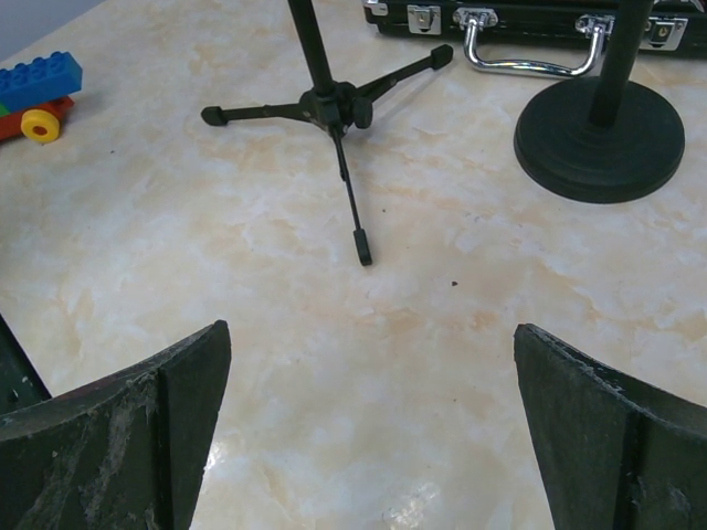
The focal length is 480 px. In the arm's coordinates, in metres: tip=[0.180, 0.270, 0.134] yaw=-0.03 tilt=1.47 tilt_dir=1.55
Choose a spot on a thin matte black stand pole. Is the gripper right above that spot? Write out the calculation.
Thin matte black stand pole: pixel (600, 129)
Spot straight below the gripper: (411, 439)
Gap right in the picture ~ 0.134 m
Gap up in the picture ~ 0.186 m
Picture right, in the arm's axes = (cos(yaw), sin(yaw)) = (cos(-0.03), sin(-0.03)) = (1.000, -0.030)
Picture up, in the arm's axes = (-sin(yaw), cos(yaw)) = (0.030, 1.000)
Move = gap right * picture right + gap up * picture up = 0.134 * (1.000, -0.030) + 0.186 * (0.030, 1.000) = (0.140, 0.182) m
Target = tip + move = (0.180, 0.270) + (0.140, 0.182) = (0.320, 0.452) m
Distance to move = sqrt(0.140**2 + 0.182**2) = 0.230 m
Lined up (within 0.02 m)? 0.230 >= 0.02, so no
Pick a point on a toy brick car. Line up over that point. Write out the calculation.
Toy brick car: pixel (14, 104)
Spot straight below the gripper: (411, 439)
Gap right in the picture ~ -0.325 m
Gap up in the picture ~ 0.277 m
Picture right, in the arm's axes = (cos(yaw), sin(yaw)) = (cos(-0.03), sin(-0.03)) = (1.000, -0.030)
Picture up, in the arm's axes = (-sin(yaw), cos(yaw)) = (0.030, 1.000)
Move = gap right * picture right + gap up * picture up = -0.325 * (1.000, -0.030) + 0.277 * (0.030, 1.000) = (-0.317, 0.287) m
Target = tip + move = (0.180, 0.270) + (-0.317, 0.287) = (-0.137, 0.557) m
Distance to move = sqrt((-0.317)**2 + 0.287**2) = 0.428 m
Lined up before moving (within 0.02 m)? 0.428 >= 0.02, so no
